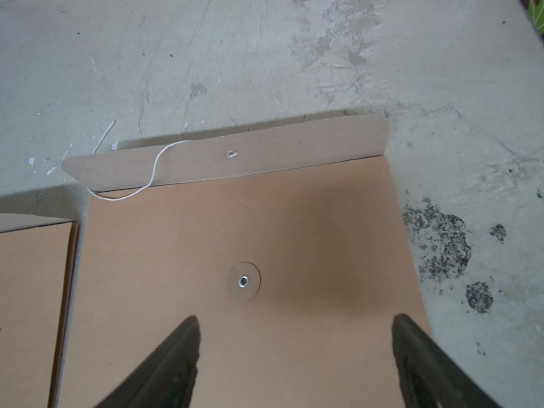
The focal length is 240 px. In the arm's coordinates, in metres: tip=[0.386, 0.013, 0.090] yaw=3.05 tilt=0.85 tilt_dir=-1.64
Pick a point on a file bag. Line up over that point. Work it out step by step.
File bag: at (213, 237)
Going straight down, the gripper lands at: (300, 315)
Error right in the picture ≈ -0.067 m
Error up in the picture ≈ 0.050 m
Picture right, in the arm's axes = (cos(yaw), sin(yaw)) = (cos(3.05), sin(3.05)) = (-0.996, 0.091)
Picture up, in the arm's axes = (-sin(yaw), cos(yaw)) = (-0.091, -0.996)
Move = error right × picture right + error up × picture up = -0.067 × (-0.996, 0.091) + 0.050 × (-0.091, -0.996) = (0.062, -0.056) m
New position = tip + move = (0.386, 0.013) + (0.062, -0.056) = (0.448, -0.043) m
Length of the move = √(0.062² + (-0.056)²) = 0.084 m
Already lined up (within 0.02 m)? 0.084 ≥ 0.02, so no
